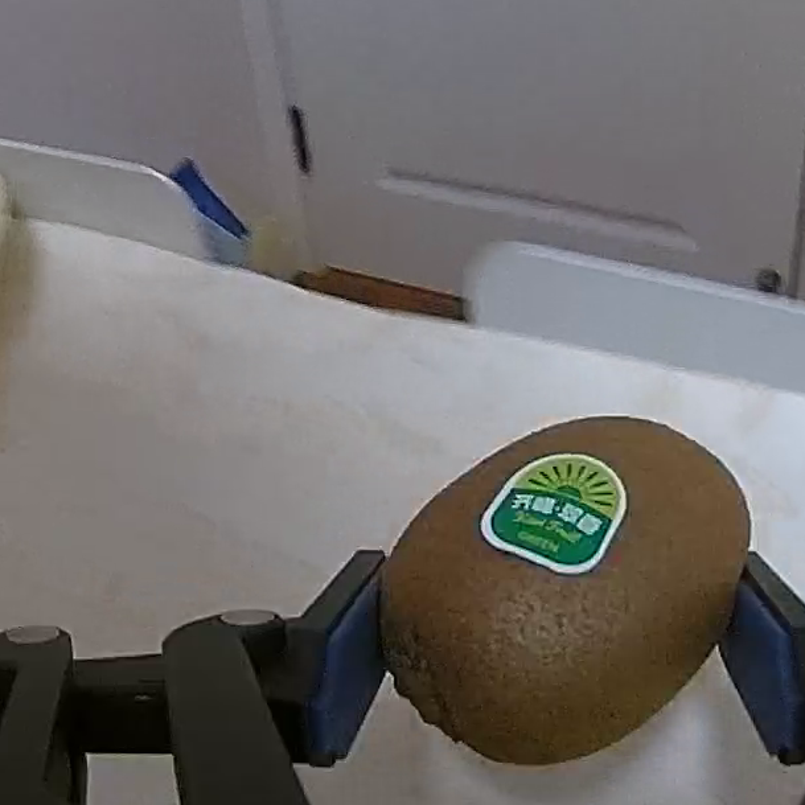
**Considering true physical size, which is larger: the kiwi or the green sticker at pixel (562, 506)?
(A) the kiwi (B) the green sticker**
A

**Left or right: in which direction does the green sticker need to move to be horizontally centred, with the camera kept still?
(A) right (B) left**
B

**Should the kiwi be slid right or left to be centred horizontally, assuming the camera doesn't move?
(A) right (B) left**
B

